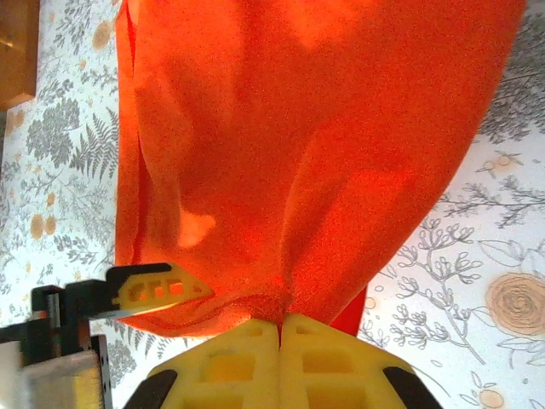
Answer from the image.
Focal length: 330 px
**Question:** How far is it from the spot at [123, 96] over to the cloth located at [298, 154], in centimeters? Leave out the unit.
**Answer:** 24.4

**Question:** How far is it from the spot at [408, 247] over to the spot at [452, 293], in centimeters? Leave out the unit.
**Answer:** 4.2

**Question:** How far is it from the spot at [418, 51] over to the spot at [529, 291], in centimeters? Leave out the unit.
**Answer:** 17.3

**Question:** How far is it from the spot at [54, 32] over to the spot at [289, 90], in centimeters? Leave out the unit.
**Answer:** 47.8

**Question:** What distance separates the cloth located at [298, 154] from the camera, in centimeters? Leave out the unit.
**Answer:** 27.1

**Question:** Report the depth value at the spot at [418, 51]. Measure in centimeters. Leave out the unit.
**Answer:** 22.8

